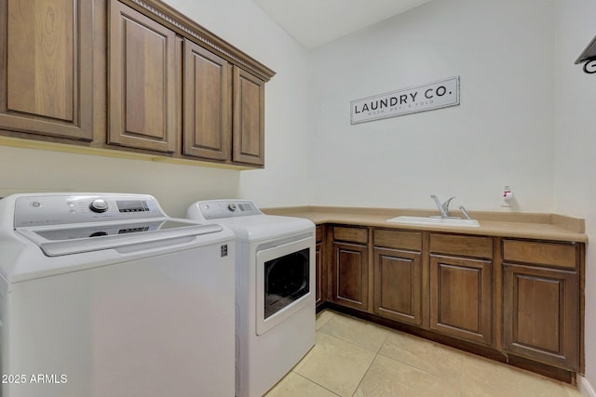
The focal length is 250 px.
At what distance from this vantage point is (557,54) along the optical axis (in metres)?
1.83

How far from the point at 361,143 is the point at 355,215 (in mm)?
808

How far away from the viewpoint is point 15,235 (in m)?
0.83

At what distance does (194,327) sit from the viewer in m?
1.02

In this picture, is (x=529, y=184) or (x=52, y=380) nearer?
(x=52, y=380)

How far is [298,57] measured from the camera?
3.00 m

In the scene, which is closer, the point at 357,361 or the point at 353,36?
the point at 357,361

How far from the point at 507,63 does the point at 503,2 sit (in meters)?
0.52

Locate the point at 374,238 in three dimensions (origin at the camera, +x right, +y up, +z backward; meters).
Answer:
(0.64, -0.34, -2.08)

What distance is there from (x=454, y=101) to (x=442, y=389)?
7.30 feet

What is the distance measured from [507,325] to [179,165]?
2.46 meters

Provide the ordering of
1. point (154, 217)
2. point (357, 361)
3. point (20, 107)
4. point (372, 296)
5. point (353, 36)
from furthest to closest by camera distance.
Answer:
1. point (353, 36)
2. point (372, 296)
3. point (357, 361)
4. point (154, 217)
5. point (20, 107)

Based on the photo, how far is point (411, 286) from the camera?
193cm

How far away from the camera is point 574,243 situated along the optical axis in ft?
4.68

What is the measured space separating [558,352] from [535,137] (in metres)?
1.52

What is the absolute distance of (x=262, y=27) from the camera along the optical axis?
250 centimetres

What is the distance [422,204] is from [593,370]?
1.45 meters

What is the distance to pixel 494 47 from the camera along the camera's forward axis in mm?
2100

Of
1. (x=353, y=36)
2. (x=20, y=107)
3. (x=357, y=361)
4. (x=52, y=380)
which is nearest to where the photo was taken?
(x=52, y=380)

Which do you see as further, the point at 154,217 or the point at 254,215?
the point at 254,215

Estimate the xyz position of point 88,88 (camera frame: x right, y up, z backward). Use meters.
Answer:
(-0.96, 0.50, -1.13)

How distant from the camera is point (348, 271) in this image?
7.29ft

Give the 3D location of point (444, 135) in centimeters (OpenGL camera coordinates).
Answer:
(137, 59, -231)
